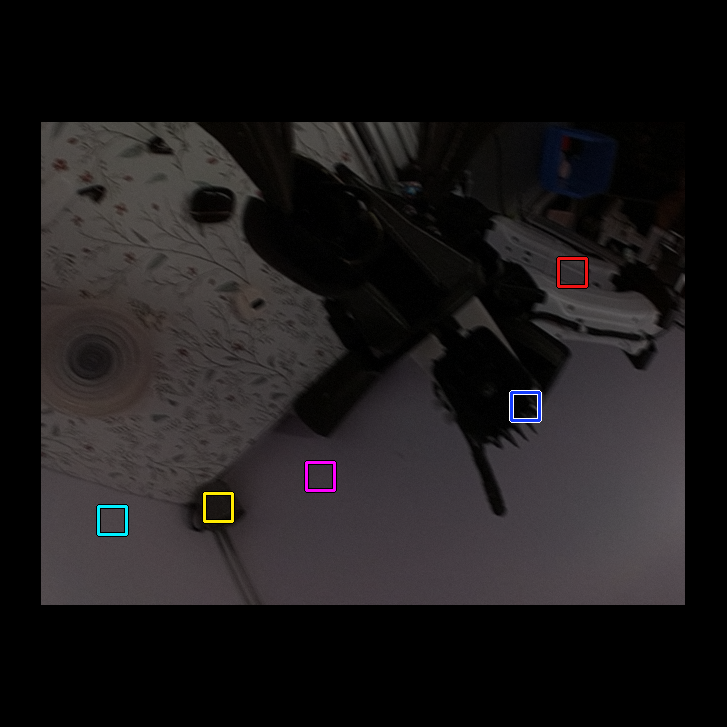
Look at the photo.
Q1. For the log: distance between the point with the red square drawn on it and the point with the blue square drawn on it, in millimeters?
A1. 370

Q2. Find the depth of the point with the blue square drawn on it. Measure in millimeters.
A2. 124

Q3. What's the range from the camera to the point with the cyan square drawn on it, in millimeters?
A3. 464

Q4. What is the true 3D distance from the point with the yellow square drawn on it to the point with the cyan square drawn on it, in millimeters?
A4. 229

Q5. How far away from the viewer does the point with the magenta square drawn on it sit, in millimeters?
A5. 665

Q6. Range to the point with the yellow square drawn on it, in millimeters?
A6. 637

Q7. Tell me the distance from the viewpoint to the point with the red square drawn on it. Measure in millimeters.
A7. 388

